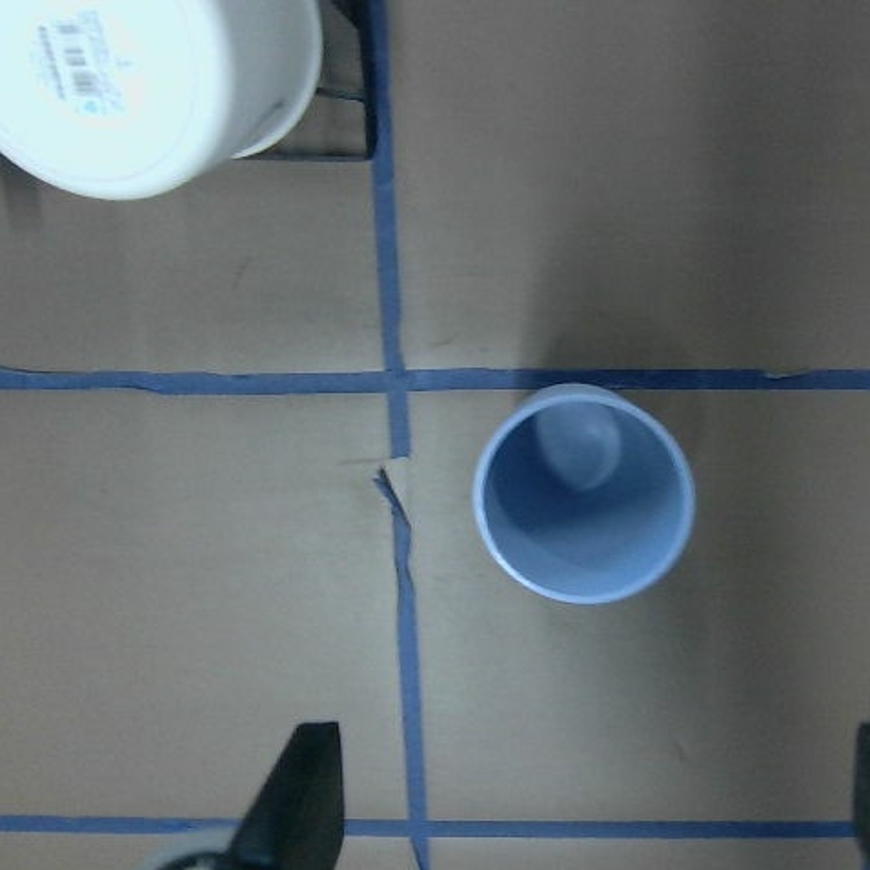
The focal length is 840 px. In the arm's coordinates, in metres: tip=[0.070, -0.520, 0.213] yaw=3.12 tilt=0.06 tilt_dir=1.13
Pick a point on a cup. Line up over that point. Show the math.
Cup: at (585, 494)
Going straight down, the gripper lands at: (565, 484)
Offset right in the image ≈ 0.008 m
Offset up in the image ≈ -0.004 m
Image right, in the arm's axes = (cos(yaw), sin(yaw)) = (cos(3.12), sin(3.12)) = (-1.000, 0.022)
Image up, in the arm's axes = (-sin(yaw), cos(yaw)) = (-0.022, -1.000)
Move = offset right · image right + offset up · image up = 0.008 · (-1.000, 0.022) + (-0.004) · (-0.022, -1.000) = (-0.008, 0.004) m
Target = tip + move = (0.070, -0.520) + (-0.008, 0.004) = (0.062, -0.516) m
Length of the move = √((-0.008)² + 0.004²) = 0.009 m
Already lined up (within 0.02 m)? 0.009 < 0.02, so yes
